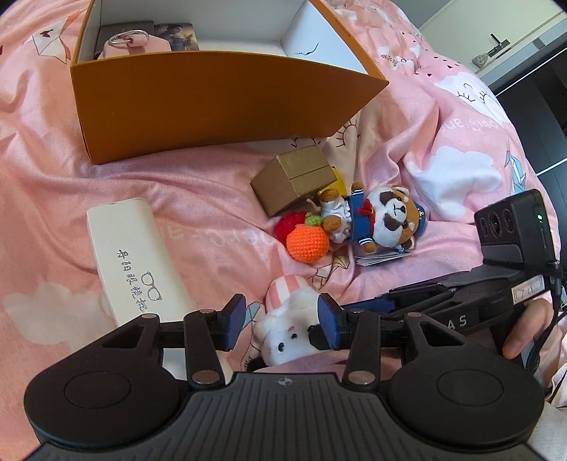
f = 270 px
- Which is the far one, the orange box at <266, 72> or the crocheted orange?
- The crocheted orange
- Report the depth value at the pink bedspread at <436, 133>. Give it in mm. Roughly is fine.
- 343 millimeters
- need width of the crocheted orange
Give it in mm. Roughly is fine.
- 42 millimeters
